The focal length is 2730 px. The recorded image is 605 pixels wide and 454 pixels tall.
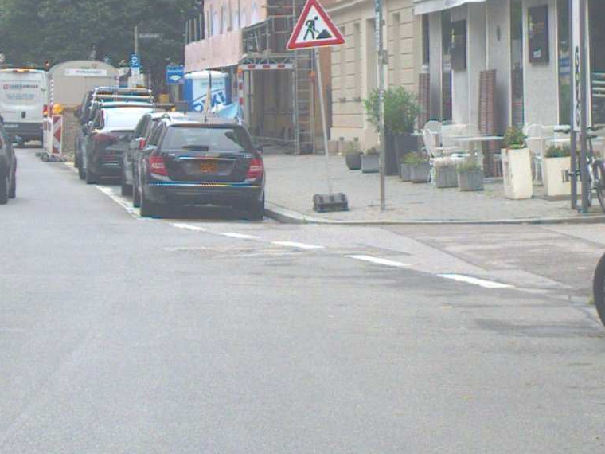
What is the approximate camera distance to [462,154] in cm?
5179

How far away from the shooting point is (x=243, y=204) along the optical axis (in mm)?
38070

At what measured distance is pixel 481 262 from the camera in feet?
89.0

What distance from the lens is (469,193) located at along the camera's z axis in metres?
41.2

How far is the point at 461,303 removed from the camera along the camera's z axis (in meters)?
22.1

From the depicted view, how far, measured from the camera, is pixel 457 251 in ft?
94.3

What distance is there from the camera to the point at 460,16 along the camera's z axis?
179ft

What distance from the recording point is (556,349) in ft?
59.1
